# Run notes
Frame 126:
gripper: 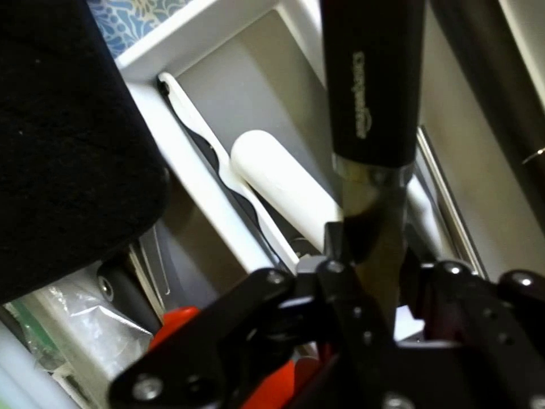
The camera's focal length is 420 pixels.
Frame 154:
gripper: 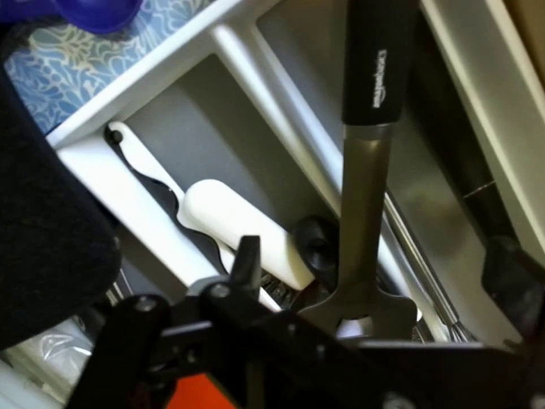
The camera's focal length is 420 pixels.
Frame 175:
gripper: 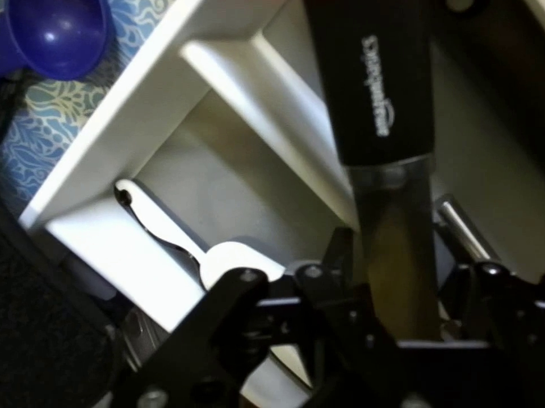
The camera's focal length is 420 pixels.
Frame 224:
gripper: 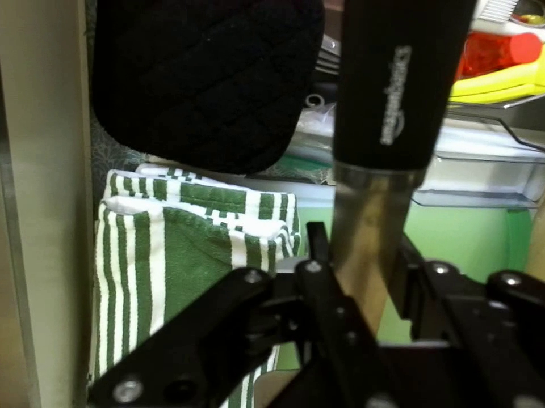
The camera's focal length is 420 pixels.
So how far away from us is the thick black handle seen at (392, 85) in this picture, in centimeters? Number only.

11.1

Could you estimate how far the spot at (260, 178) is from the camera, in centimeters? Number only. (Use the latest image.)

43.0

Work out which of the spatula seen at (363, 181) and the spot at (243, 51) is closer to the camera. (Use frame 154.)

spatula seen at (363, 181)

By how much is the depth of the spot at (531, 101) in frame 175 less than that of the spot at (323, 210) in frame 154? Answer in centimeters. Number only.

13.3

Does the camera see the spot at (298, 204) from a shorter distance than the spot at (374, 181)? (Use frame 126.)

Nope.

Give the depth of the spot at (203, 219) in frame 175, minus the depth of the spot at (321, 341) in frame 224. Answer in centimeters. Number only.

12.3

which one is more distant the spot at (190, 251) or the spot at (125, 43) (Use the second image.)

spot at (190, 251)

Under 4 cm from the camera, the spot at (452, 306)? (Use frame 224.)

Nope.

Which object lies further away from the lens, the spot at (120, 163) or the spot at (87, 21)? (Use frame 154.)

spot at (120, 163)

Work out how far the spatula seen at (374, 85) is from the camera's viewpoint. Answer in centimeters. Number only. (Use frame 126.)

12.6

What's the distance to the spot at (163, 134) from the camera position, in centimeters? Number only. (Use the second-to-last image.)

19.8

